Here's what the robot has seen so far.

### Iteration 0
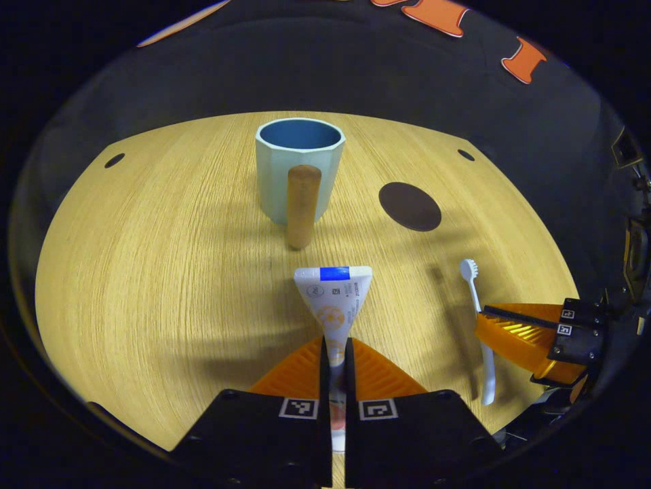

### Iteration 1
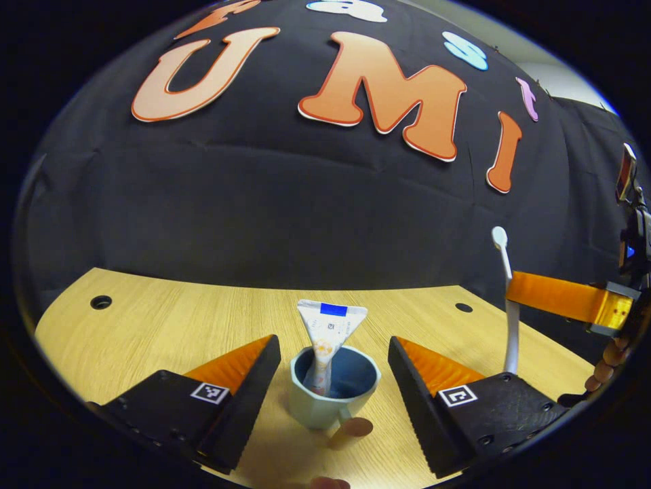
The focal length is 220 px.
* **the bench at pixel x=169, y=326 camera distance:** 28.8 centimetres.
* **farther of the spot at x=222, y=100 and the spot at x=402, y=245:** The spot at x=402, y=245.
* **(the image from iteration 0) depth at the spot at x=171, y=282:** 18.0 centimetres.
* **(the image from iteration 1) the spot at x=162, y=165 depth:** 32.1 centimetres.
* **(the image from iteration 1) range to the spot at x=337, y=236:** 47.6 centimetres.
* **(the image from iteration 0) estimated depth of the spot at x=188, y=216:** 22.7 centimetres.
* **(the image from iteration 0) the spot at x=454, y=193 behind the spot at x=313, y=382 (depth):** 25.1 centimetres.
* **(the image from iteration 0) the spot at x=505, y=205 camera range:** 36.1 centimetres.
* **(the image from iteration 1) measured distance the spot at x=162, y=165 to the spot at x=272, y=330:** 43.4 centimetres.
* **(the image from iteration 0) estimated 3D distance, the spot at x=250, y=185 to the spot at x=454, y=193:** 34.0 centimetres.
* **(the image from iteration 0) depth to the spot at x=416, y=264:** 23.4 centimetres.
